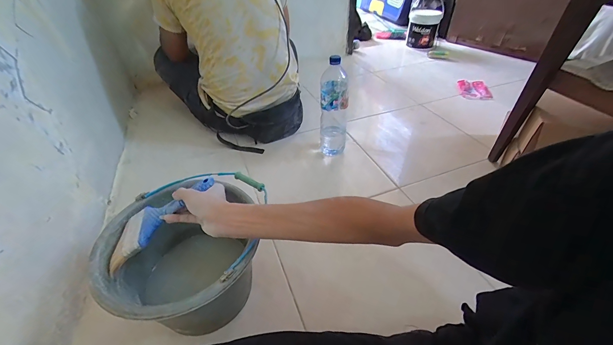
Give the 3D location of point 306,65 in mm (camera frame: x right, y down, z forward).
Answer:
(1, -543, 1405)

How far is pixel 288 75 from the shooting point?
38.22 inches

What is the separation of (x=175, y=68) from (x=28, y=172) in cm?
67.9

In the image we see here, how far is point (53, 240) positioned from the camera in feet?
1.79

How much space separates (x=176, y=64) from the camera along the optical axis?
3.484 feet

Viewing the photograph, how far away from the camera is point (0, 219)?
0.44 meters

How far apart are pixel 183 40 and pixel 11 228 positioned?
0.78 metres

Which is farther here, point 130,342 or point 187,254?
point 187,254

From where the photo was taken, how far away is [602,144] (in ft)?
0.59

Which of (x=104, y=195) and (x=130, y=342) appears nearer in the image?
(x=130, y=342)

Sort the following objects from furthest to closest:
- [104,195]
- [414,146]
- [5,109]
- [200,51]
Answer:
[414,146]
[200,51]
[104,195]
[5,109]

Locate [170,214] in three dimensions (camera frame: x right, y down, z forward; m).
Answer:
(-0.231, 0.071, 0.470)

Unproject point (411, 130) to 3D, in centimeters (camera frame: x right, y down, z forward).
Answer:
(39.5, -15.7, 104.2)

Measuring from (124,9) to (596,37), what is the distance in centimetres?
176.5

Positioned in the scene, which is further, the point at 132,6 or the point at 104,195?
the point at 132,6

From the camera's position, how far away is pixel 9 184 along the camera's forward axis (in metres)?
0.47

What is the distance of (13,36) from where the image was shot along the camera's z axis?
57.1 cm

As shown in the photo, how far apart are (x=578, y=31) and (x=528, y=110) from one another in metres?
0.21

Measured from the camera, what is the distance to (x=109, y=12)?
45.75 inches

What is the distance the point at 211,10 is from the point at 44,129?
1.752 ft

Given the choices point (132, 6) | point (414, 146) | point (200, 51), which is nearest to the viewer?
point (200, 51)

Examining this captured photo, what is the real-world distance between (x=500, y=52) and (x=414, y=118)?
880 millimetres

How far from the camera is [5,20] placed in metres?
0.56
